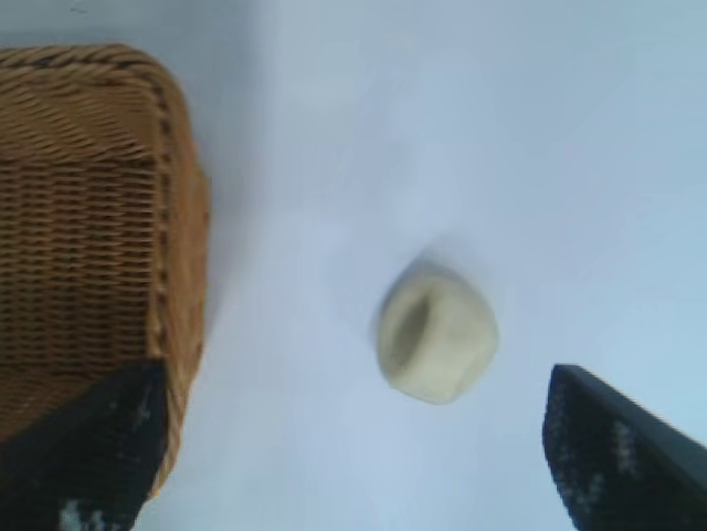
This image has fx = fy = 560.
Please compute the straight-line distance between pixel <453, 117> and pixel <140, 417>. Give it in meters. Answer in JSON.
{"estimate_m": 0.225}
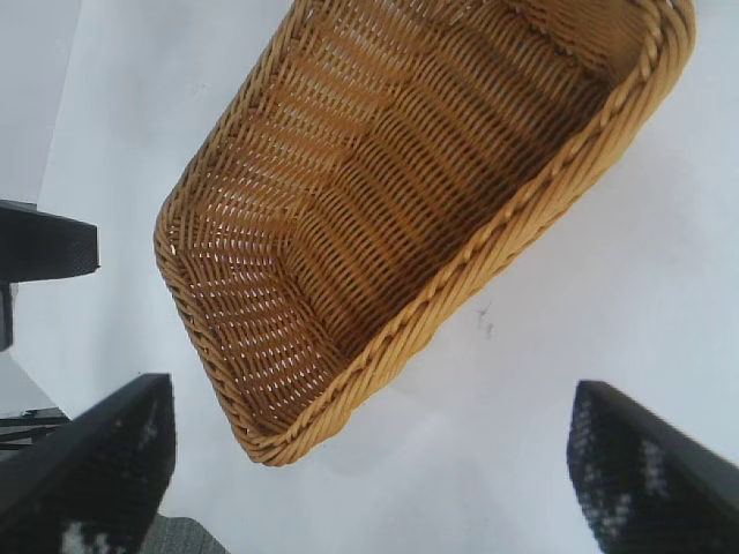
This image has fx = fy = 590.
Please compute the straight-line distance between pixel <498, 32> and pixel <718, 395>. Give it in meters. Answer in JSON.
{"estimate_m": 0.209}
